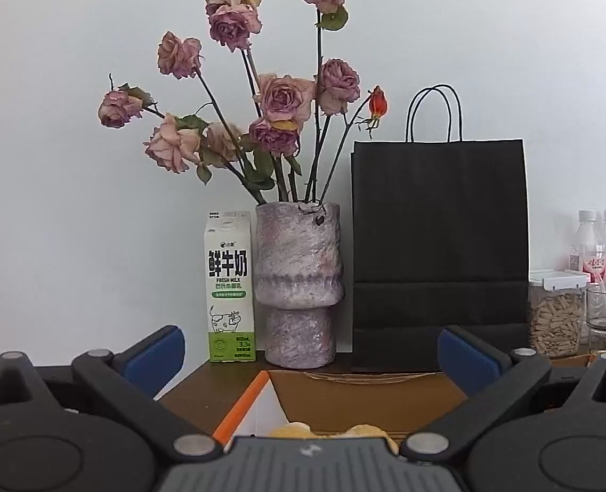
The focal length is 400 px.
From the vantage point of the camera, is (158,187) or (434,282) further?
(158,187)

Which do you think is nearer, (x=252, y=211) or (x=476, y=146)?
(x=476, y=146)

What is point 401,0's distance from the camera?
625 mm

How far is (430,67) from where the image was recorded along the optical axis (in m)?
0.62

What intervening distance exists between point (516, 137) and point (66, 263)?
0.93m

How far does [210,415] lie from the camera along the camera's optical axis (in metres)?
0.41

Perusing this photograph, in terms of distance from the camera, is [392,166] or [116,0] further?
[116,0]

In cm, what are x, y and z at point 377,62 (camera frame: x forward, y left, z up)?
(63.9, -12.9, 32.3)

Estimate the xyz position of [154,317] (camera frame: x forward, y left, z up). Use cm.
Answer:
(72.8, 28.8, -13.9)

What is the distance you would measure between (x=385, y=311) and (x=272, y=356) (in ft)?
0.60

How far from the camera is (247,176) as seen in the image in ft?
1.83

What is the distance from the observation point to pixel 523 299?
19.71 inches

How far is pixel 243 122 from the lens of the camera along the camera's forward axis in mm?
682

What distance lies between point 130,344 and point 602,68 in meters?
1.10

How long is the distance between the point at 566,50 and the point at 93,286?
1.07 m

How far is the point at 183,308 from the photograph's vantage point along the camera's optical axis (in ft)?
2.35

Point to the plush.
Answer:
(367, 433)

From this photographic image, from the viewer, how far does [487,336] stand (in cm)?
51.4
